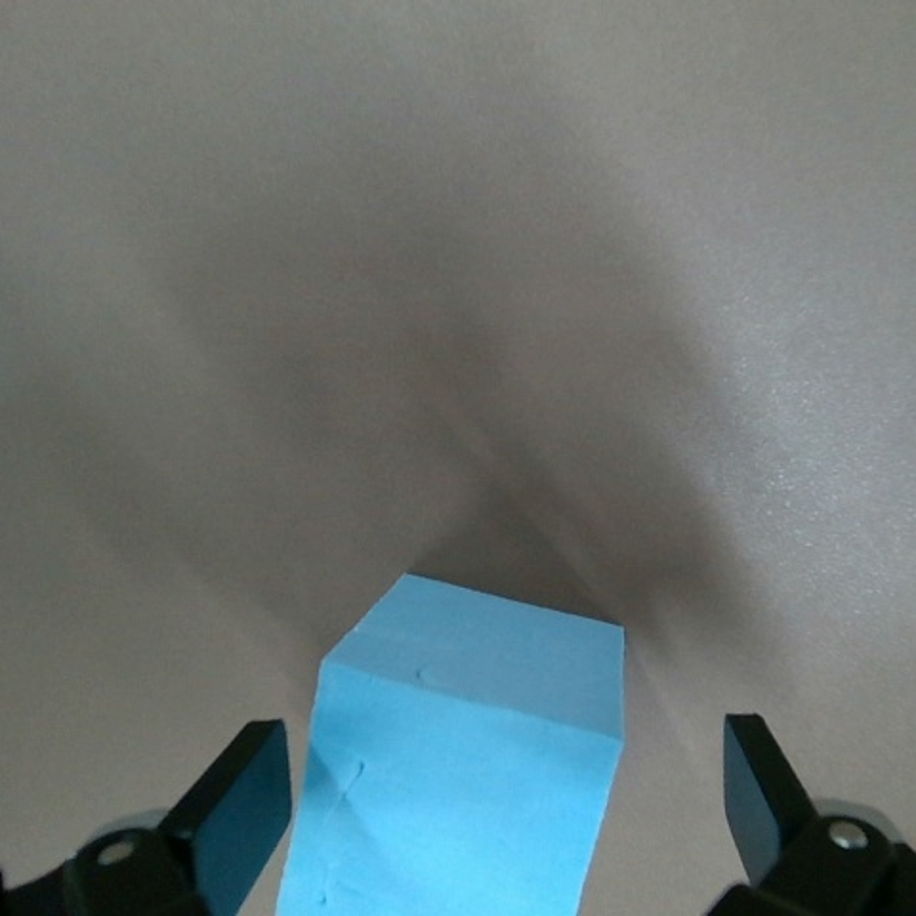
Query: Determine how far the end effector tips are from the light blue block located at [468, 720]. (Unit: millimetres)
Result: 36
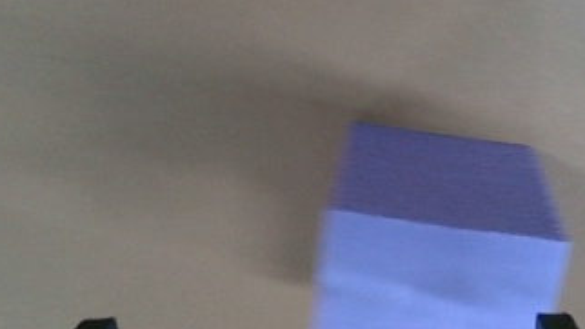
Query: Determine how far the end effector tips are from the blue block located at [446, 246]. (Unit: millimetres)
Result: 36
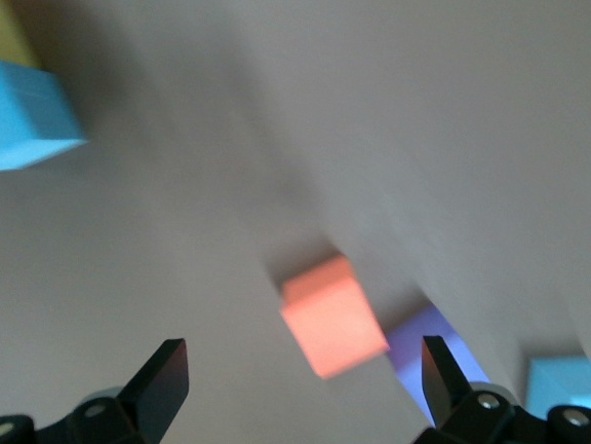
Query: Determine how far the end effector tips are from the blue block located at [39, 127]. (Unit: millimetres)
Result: 244
